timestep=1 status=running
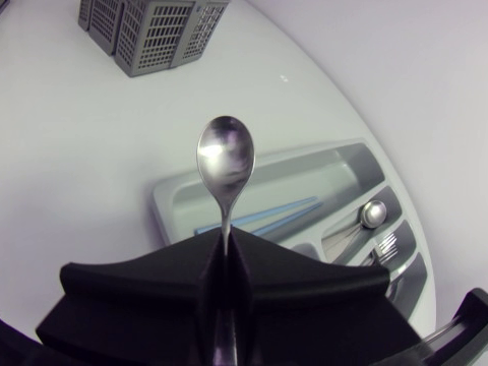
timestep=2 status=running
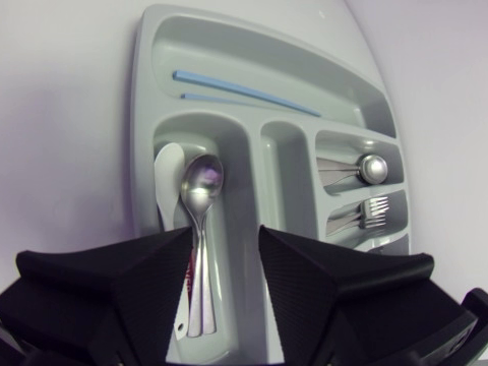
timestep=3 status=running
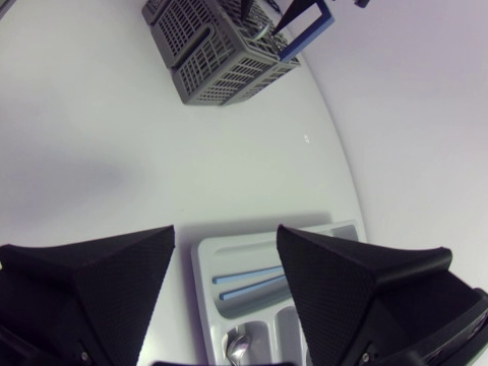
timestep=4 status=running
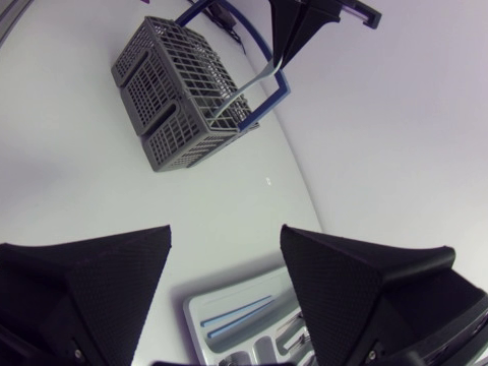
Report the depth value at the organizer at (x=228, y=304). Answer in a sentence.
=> In camera coordinates, the organizer at (x=228, y=304) has a depth of 317mm.
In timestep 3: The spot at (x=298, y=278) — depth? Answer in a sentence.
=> The camera sees the spot at (x=298, y=278) at a depth of 94mm.
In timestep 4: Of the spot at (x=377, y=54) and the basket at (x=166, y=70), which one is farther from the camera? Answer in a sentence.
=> Between the basket at (x=166, y=70) and the spot at (x=377, y=54), the object deeper in the scene is the spot at (x=377, y=54).
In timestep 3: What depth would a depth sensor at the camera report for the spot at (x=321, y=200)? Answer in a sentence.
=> The estimated depth of the spot at (x=321, y=200) from the camera is 472mm.
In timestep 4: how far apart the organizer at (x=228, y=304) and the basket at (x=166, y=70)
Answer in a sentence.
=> A straight line from the organizer at (x=228, y=304) to the basket at (x=166, y=70) would be 344mm long.
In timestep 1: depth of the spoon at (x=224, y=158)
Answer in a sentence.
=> Seen from the camera, the spoon at (x=224, y=158) lies at a depth of 99mm.
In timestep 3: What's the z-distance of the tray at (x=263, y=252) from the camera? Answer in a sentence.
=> From where the picture was taken, the tray at (x=263, y=252) is about 296mm away.
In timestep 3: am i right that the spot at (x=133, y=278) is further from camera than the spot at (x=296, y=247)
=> No.
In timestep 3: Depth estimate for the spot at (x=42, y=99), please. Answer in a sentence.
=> The spot at (x=42, y=99) sits 148mm from the camera.
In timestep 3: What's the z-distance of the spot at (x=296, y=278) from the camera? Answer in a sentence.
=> The depth of the spot at (x=296, y=278) is 96mm.
